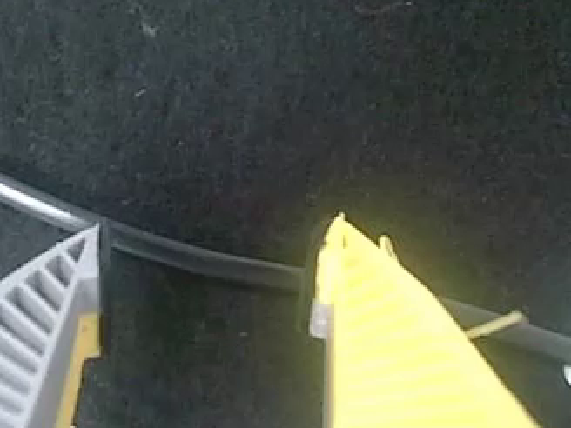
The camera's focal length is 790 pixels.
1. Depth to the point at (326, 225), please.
Roughly 149 mm.
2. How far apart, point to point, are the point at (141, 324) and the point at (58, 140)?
It comes to 37 mm.
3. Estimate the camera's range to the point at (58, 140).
Roughly 139 mm from the viewpoint.
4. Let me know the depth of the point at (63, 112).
Somewhere near 139 mm.
